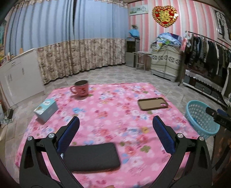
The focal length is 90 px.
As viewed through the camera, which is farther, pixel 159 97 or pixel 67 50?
pixel 67 50

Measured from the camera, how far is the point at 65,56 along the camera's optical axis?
6.138ft

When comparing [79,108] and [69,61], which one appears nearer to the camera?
[79,108]

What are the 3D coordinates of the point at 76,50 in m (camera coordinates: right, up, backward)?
(-1.011, 1.082, -1.988)

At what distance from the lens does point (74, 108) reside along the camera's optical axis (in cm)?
36.8

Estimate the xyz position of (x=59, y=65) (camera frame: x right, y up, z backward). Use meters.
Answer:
(-1.410, 0.677, -1.876)

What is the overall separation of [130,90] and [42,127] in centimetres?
48.9

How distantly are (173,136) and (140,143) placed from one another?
19.7cm

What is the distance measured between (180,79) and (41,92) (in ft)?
10.471

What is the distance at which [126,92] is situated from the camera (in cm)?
49.4

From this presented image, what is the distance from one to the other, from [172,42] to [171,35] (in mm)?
281

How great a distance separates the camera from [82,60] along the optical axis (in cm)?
224.9

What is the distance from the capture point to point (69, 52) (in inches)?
74.09

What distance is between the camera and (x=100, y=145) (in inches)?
8.20

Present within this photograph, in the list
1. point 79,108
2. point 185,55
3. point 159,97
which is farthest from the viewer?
point 185,55

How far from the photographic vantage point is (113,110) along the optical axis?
365 mm

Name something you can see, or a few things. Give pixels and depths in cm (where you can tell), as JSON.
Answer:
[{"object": "brown phone case", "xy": [152, 103], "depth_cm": 40.2}, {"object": "basket", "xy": [202, 120]}, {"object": "pink mug", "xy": [80, 89], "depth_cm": 42.4}, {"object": "light blue box", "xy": [46, 109], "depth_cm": 28.3}, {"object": "pink floral table", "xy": [112, 104], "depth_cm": 40.2}]

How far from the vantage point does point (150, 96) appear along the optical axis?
45.2cm
